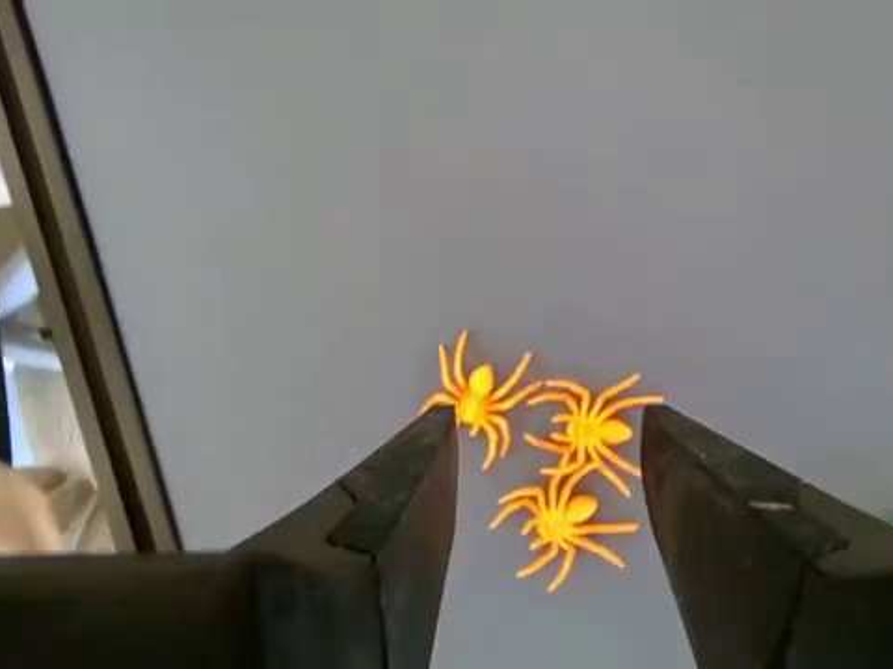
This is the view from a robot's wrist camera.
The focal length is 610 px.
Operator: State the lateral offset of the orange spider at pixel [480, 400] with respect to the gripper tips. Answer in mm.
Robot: 15 left
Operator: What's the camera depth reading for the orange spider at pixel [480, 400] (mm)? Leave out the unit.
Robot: 165
